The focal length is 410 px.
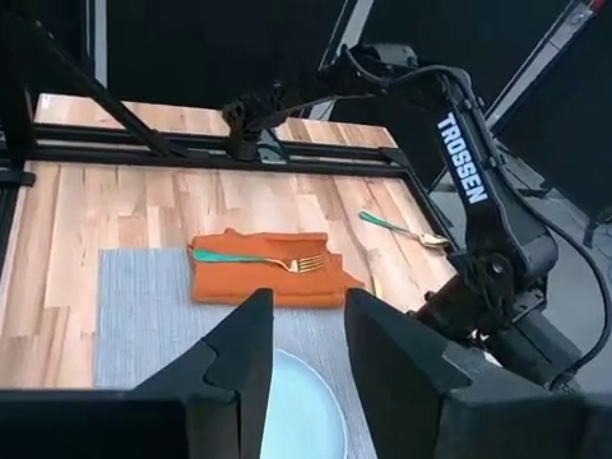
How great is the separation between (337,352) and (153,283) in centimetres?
27.3

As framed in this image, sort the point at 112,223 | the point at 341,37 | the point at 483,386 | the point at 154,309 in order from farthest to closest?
the point at 341,37 → the point at 112,223 → the point at 154,309 → the point at 483,386

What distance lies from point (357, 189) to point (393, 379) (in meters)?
0.79

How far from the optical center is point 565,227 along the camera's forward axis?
2.65 metres

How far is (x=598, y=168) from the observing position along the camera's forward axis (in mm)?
2636

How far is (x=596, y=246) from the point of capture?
259.2cm

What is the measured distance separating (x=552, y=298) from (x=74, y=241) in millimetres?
2214

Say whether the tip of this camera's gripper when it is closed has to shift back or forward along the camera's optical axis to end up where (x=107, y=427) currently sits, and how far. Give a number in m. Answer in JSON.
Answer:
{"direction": "back", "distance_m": 0.076}

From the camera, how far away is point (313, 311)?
614 mm

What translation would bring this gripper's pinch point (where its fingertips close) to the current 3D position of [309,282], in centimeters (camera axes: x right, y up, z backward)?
(0.3, -6.1, -52.1)

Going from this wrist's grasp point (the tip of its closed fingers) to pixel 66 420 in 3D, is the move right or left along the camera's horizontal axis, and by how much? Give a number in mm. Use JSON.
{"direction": "left", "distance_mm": 20}

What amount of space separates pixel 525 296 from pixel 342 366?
256 millimetres

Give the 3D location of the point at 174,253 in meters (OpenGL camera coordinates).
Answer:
(-0.197, -0.035, -0.599)

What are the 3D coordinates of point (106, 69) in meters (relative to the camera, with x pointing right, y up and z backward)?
(-0.678, 0.544, -1.342)

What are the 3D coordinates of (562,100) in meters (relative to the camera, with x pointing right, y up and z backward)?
(1.587, 0.804, -2.714)

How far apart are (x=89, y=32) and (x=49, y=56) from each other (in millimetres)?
886

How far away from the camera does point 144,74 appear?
1399mm

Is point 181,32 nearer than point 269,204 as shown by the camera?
No

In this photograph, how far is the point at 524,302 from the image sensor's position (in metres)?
0.41

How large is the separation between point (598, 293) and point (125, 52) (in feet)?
8.18

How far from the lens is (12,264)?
0.50 metres

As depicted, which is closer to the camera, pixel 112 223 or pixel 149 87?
pixel 112 223

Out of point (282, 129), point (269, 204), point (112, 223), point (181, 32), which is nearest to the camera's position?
point (112, 223)

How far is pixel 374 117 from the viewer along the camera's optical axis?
1.87 meters

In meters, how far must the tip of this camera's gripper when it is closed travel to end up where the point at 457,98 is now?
0.36

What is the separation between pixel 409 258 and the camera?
766 mm

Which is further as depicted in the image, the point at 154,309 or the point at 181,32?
the point at 181,32
